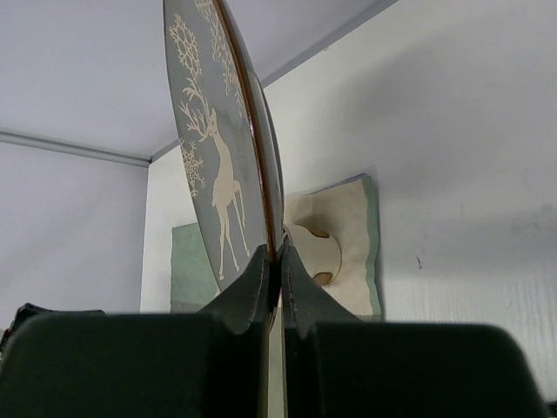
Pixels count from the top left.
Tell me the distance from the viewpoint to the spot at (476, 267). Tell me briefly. Approximately 27.4 cm.
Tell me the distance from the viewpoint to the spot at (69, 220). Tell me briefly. Approximately 88.6 cm.
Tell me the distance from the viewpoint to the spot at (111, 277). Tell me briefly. Approximately 93.4 cm.
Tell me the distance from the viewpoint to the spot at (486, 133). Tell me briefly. Approximately 28.2 cm.
